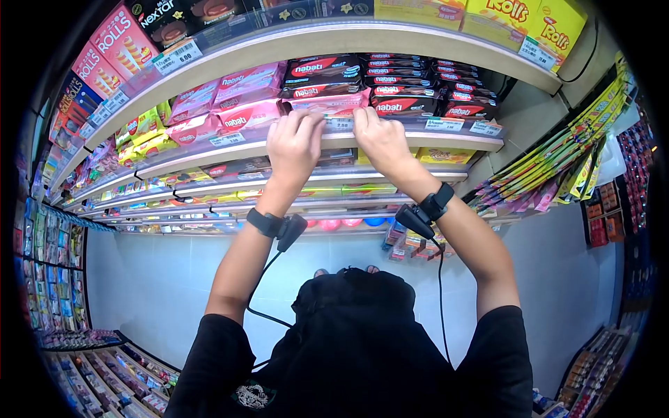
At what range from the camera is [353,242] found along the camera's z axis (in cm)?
142.4

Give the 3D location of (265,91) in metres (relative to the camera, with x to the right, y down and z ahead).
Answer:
(-0.113, -0.196, 0.294)

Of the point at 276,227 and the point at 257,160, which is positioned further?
the point at 257,160

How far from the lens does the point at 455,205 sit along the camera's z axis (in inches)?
10.85

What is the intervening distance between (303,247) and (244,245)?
1.020 metres

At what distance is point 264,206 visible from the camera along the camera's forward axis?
0.330 metres

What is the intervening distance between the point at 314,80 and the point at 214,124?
208 mm

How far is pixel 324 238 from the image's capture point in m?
1.383

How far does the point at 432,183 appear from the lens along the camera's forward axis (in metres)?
0.290

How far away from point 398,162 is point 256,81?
0.273 m

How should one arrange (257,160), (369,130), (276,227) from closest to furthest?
(369,130) → (276,227) → (257,160)

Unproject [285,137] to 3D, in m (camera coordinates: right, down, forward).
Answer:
(-0.073, -0.108, 0.292)

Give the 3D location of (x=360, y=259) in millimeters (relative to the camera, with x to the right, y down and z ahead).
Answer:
(168, 314, 1419)

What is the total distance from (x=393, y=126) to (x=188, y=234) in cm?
180.7

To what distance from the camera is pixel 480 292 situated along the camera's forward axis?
0.786ft

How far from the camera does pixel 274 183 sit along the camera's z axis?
12.86 inches

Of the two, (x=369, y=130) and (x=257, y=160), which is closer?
(x=369, y=130)

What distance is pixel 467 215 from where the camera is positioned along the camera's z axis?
10.52 inches

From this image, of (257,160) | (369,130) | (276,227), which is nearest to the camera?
(369,130)

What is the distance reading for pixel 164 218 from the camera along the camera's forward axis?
3.577ft

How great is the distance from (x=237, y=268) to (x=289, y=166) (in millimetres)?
177

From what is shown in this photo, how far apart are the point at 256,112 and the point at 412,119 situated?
0.283m
